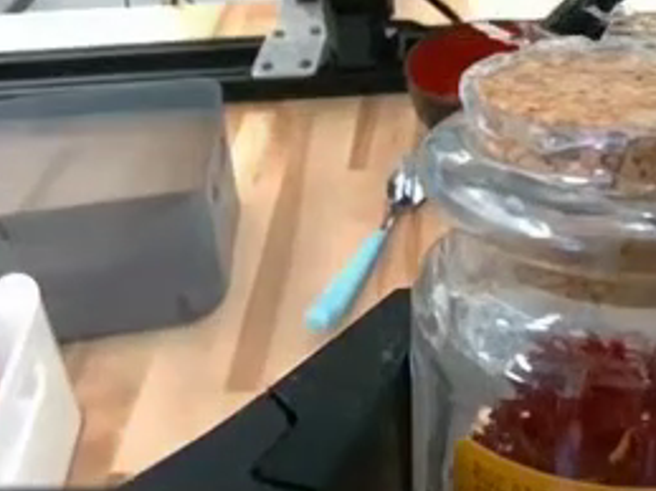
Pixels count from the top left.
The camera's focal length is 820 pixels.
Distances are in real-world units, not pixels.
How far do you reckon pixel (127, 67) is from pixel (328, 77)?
17.8 centimeters.
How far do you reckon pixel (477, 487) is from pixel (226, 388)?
38.6 centimeters.
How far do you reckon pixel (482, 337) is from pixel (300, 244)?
46.0 centimeters.
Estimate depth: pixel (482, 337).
6.6 centimeters.
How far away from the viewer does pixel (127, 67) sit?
71.3 centimeters.
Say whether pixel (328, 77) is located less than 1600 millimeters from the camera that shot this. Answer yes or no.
Yes.
